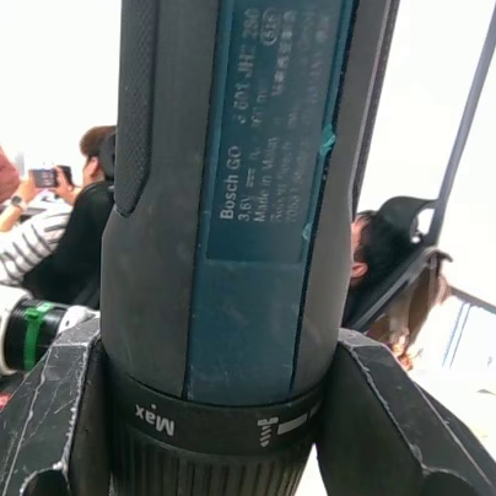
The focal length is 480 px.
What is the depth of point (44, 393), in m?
0.067
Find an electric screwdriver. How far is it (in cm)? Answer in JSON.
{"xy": [225, 281], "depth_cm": 6.3}
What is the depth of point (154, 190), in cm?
6.3
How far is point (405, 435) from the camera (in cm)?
6.1
